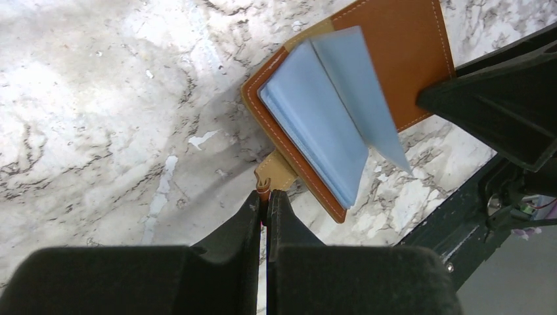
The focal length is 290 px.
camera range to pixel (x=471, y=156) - 12.5 in
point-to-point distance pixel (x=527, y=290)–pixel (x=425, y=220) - 12.6 in
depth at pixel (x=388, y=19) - 6.7 in
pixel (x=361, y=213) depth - 9.7 in
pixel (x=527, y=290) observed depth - 17.6 in
